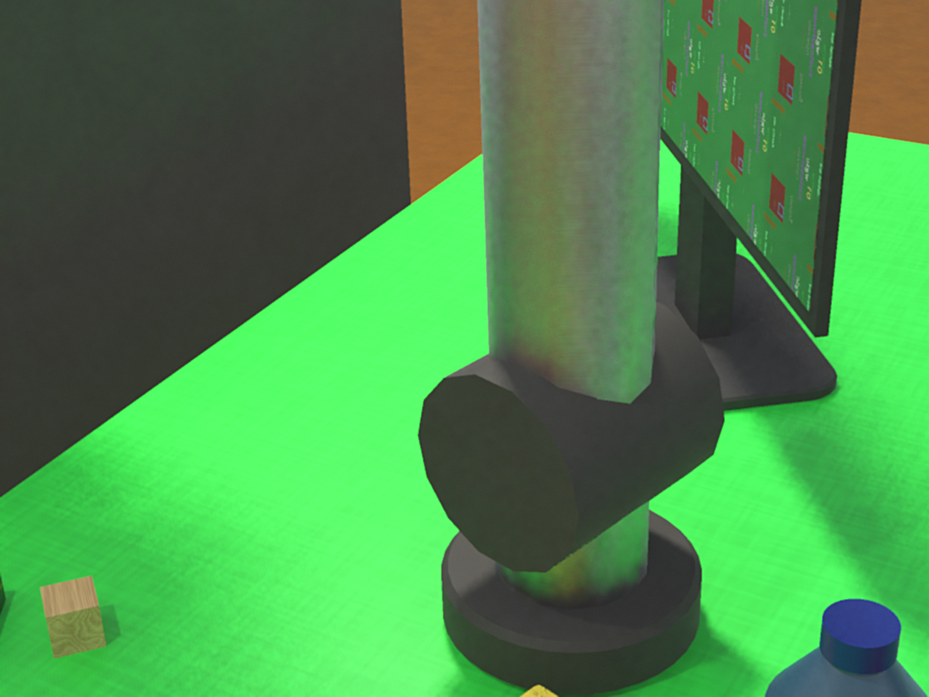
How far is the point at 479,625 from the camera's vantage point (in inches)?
30.98

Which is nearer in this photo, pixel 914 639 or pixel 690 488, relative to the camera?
pixel 914 639

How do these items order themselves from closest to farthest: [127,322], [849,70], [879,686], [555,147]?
[879,686]
[555,147]
[849,70]
[127,322]

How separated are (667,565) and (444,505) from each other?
12.7 centimetres

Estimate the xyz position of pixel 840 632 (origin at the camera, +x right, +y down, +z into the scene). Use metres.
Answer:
(0.145, 0.109, 0.595)

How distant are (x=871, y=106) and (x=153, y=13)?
2.886m

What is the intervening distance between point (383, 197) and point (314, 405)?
68.8 cm

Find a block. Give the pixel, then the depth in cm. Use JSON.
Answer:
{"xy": [73, 616], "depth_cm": 81.4}

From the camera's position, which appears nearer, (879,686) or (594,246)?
(879,686)

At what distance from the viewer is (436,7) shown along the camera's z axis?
4.708 m

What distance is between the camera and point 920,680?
0.789 metres

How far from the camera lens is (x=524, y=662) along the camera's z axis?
30.62 inches

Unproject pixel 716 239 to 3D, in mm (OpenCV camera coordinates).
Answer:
(171, -74, 1052)

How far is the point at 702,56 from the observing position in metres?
0.973

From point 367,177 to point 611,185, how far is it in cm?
100.1

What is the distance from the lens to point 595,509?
72.6 cm

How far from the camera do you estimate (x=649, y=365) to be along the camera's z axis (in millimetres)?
747

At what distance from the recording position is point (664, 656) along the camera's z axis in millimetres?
790
